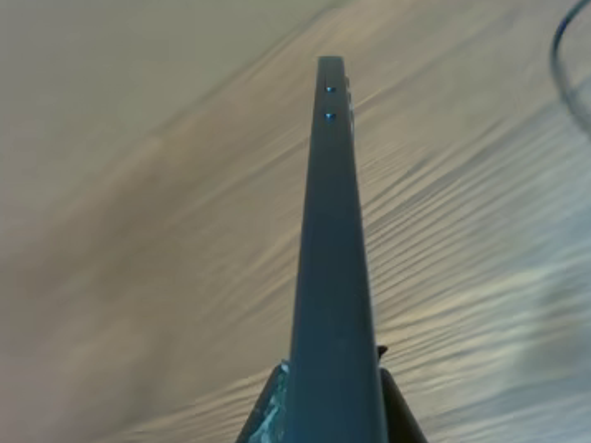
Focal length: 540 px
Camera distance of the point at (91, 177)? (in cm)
81 centimeters.
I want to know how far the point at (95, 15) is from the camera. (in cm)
59 centimeters.
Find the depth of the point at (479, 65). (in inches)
17 inches.
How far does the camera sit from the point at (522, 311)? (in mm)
341 millimeters.
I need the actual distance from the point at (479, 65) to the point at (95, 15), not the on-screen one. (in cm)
41 centimeters.
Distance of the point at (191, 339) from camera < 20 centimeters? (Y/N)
N.
